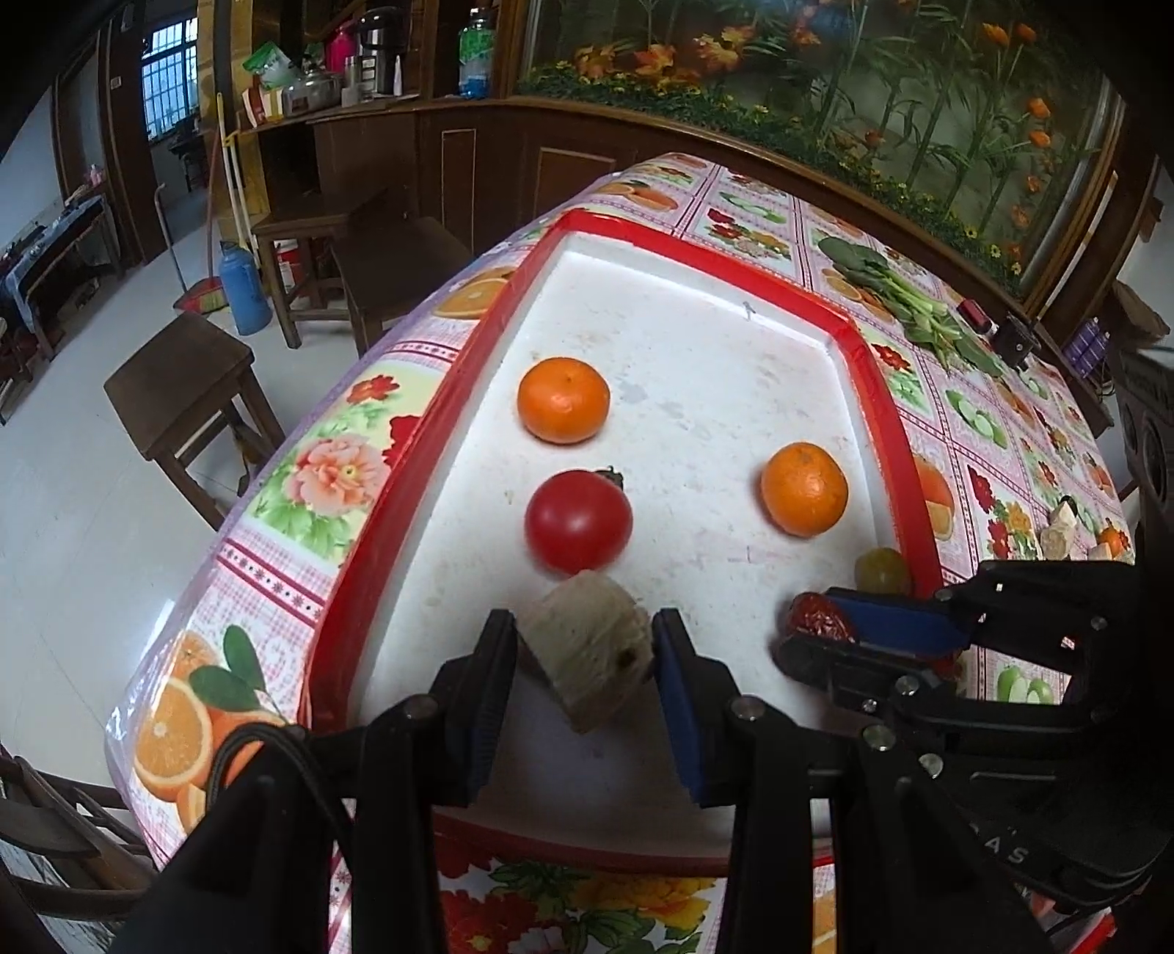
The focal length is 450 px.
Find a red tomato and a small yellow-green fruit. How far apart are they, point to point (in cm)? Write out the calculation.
Red tomato: pixel (578, 522), depth ≈ 12.5 cm
Small yellow-green fruit: pixel (883, 571), depth ≈ 15.2 cm
Offset in the image plane ≈ 12.5 cm
Depth offset = 15.2 - 12.5 = 2.7 cm
Distance = sqrt(offset in the image plane^2 + depth offset^2) = sqrt(12.5^2 + 2.7^2) = 12.8 cm
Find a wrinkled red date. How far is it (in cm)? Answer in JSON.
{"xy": [819, 615], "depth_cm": 13.1}
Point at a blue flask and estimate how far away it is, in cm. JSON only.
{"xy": [244, 288], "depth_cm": 111.2}
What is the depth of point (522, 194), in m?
1.140
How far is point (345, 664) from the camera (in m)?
0.106
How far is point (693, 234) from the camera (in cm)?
32.7
